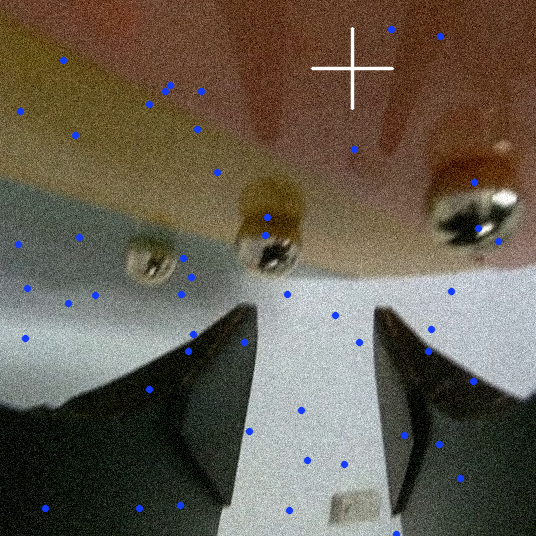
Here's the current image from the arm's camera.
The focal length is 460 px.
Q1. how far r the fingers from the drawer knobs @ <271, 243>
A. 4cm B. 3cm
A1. B.

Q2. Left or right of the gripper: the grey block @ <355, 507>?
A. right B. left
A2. A.

